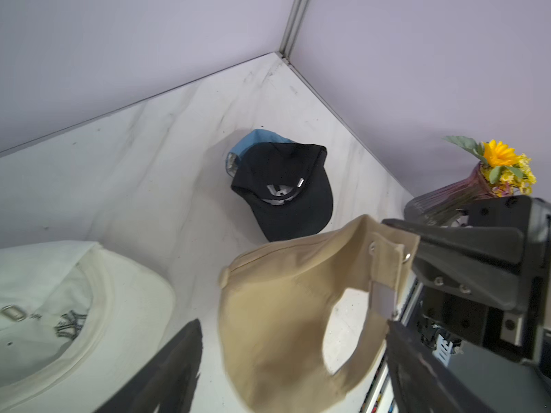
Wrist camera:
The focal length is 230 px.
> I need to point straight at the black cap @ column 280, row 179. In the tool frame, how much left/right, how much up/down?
You'd move 38 mm to the left and 105 mm down.
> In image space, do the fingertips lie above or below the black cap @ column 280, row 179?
In the picture, the fingertips are below the black cap @ column 280, row 179.
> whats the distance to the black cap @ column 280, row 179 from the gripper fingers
That's about 447 mm.
